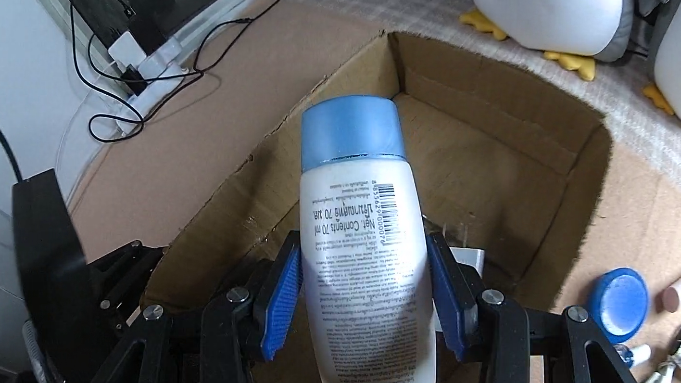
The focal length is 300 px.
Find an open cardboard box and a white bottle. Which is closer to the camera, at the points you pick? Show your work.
Open cardboard box: at (580, 165), depth ≈ 15.2 cm
White bottle: at (359, 213), depth ≈ 9.6 cm
Compare the depths: 9.6 < 15.2
Answer: white bottle
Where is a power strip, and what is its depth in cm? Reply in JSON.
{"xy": [154, 95], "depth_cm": 33.0}
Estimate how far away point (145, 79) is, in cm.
31.9
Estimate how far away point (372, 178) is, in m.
0.100
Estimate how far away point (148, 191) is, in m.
0.264
